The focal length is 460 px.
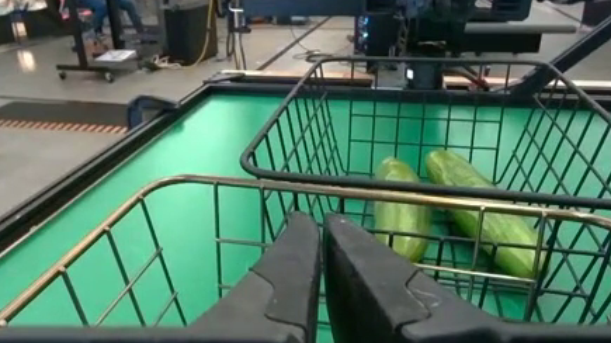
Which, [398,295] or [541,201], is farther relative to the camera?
[541,201]

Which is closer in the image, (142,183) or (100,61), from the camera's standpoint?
(142,183)

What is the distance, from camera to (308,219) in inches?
3.98

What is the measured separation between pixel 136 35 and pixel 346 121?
433.5cm

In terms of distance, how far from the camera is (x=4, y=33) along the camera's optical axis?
5.013 meters

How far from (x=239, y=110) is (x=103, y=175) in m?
0.252

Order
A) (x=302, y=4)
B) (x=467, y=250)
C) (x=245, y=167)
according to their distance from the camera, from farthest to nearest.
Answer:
(x=302, y=4)
(x=467, y=250)
(x=245, y=167)

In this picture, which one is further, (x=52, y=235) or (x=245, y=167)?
(x=52, y=235)

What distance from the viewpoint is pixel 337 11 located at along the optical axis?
1071 mm

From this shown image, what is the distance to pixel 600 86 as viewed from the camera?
725mm

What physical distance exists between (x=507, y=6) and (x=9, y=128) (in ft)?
11.145

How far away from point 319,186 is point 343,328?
144 mm

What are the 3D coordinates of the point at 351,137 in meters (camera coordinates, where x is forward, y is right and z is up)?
(0.598, 0.060, 0.045)

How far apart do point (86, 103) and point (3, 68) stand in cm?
189.1

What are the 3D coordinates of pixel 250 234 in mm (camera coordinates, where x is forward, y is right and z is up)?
(406, -49, -55)

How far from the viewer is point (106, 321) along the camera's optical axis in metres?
0.314

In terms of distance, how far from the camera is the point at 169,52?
418.9 centimetres

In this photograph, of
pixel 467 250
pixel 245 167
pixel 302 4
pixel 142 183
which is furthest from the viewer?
pixel 302 4

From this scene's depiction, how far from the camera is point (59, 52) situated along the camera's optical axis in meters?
4.866

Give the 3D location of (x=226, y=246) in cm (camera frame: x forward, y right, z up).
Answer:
(38.9, -6.8, -6.4)

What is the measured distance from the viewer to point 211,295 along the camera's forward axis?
13.25 inches

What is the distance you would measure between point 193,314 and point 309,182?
0.153 metres

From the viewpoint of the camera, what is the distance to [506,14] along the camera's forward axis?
1.731 feet
